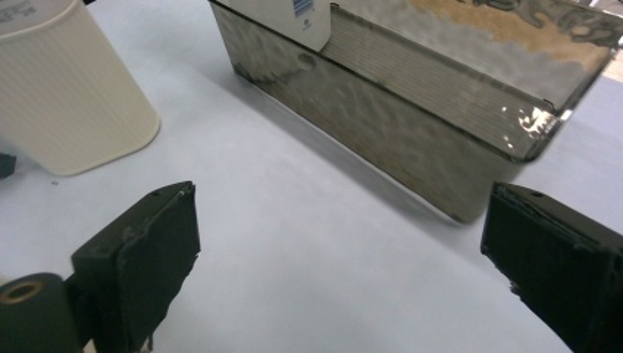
How far into the scene is the spot at pixel (x=384, y=133), counting from the camera? Answer in a sentence.
The photo places the spot at pixel (x=384, y=133) at a depth of 20.5 cm.
Judging from the image, how far is the spot at pixel (x=325, y=297) from the spot at pixel (x=445, y=202)? Answer in a sentence.
The spot at pixel (x=325, y=297) and the spot at pixel (x=445, y=202) sit about 9.9 cm from each other.
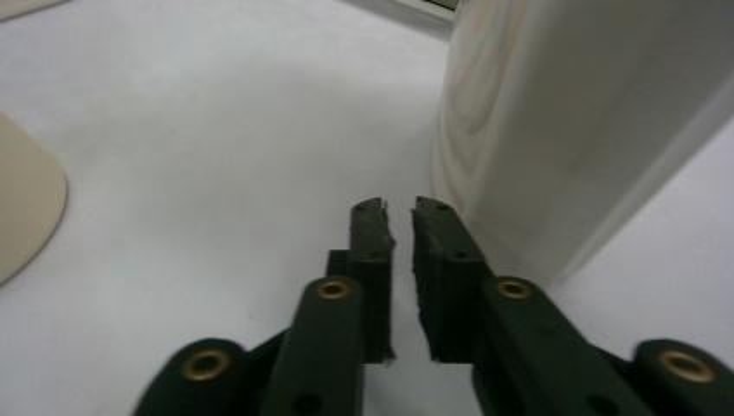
How far into the scene is the spot at pixel (x=315, y=227), counting from the camera? Answer in a sentence.
The photo places the spot at pixel (x=315, y=227) at a depth of 14.2 cm.
Judging from the image, how far is the spot at pixel (x=172, y=179) from the spot at pixel (x=227, y=337)? Answer in a sentence.
The spot at pixel (x=172, y=179) and the spot at pixel (x=227, y=337) sit about 7.4 cm from each other.
